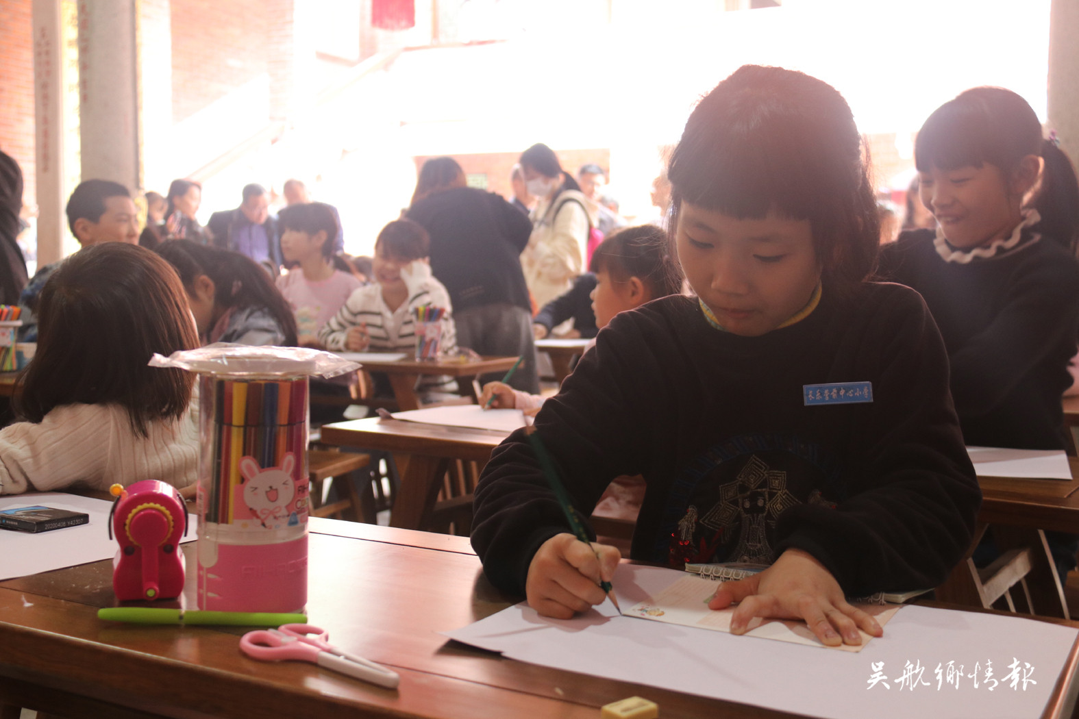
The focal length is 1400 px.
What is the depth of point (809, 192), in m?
1.327
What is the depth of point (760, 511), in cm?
140.4
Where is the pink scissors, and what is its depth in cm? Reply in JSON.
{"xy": [313, 652], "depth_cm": 106.0}
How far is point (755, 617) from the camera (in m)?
1.140
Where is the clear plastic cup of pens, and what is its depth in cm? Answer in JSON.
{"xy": [253, 473], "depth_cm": 110.9}
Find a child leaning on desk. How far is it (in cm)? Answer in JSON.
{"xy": [752, 394], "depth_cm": 142.0}
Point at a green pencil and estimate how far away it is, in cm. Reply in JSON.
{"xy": [194, 615], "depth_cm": 112.5}
